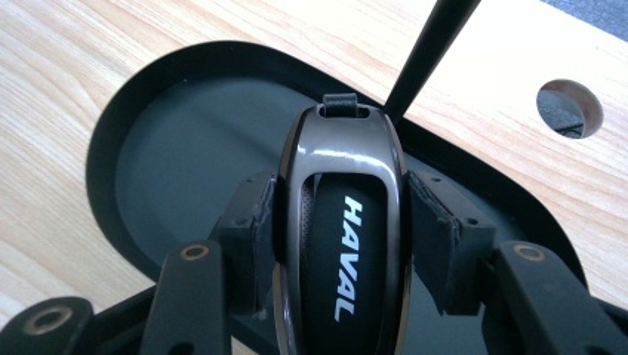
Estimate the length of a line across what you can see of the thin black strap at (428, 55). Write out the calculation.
Physical size ≈ 1.2 cm
Edge pixels: (413, 46), (438, 62)
Size in pixels = sqrt((438 - 413)^2 + (62 - 46)^2) = 30 px
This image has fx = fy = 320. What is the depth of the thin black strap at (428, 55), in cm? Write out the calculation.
Distance from the camera = focal length * physical size / size in pixels = 320 * 1.2 / 30 = 12.8 cm
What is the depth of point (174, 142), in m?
0.218
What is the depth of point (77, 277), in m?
0.193
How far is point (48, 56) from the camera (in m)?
0.234
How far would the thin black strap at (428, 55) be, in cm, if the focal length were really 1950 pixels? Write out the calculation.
Distance from the camera = focal length * physical size / size in pixels = 1950 * 1.2 / 30 = 78.0 cm
